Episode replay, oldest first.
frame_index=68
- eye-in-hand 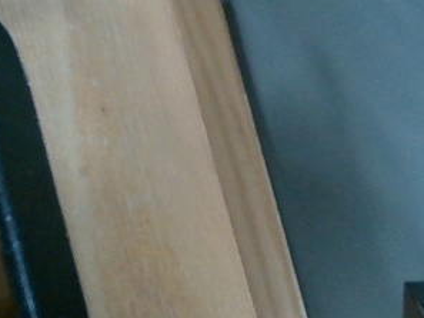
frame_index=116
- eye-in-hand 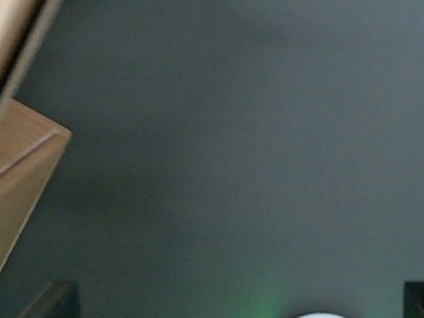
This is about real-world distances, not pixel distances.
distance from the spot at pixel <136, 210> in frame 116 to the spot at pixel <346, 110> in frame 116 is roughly 304 mm
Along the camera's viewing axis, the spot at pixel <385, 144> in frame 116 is 682 mm out.
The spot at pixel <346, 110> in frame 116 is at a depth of 671 mm.
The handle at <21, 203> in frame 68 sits 119 mm from the camera.
